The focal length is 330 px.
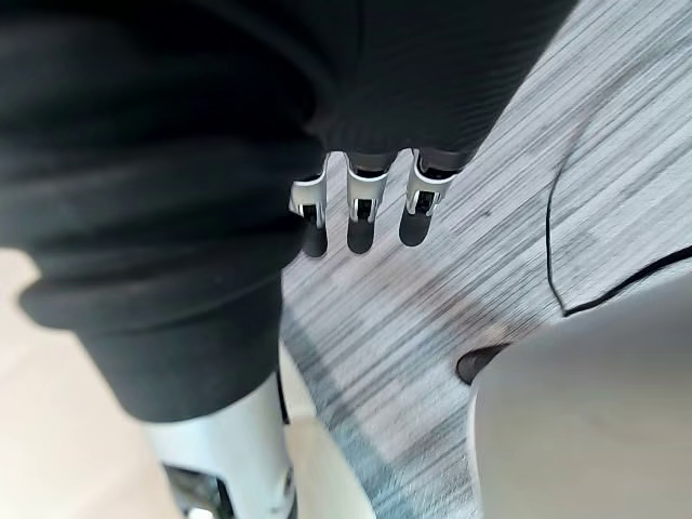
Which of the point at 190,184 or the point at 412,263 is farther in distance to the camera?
the point at 412,263

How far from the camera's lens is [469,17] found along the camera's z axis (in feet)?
0.152

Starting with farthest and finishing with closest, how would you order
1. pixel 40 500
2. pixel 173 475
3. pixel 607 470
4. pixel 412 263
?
pixel 412 263 → pixel 40 500 → pixel 607 470 → pixel 173 475

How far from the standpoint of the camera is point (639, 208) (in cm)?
49.6

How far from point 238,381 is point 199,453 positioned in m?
0.017

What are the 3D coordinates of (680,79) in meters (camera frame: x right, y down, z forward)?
(0.557, -0.315, 0.505)

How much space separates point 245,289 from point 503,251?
0.575 metres

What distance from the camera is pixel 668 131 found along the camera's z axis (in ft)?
1.638

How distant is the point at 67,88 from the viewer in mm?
35

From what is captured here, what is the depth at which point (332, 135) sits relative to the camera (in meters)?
0.067

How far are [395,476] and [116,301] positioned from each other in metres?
0.609

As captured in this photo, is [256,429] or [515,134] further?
[515,134]

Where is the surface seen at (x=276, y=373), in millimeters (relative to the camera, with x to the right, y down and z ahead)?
(-14, 23, 75)

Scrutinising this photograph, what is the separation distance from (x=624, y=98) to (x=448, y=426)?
0.616 m

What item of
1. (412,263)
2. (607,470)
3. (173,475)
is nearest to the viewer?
(173,475)

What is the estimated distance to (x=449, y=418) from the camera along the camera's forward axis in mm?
529

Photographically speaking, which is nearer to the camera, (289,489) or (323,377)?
(289,489)

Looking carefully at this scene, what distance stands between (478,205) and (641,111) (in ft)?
0.949

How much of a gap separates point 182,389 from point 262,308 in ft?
0.068

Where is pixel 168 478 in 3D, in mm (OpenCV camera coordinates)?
(-37, 45, 71)

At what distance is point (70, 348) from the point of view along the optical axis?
1.116 ft

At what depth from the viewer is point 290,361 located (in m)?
0.591

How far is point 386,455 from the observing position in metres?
0.553
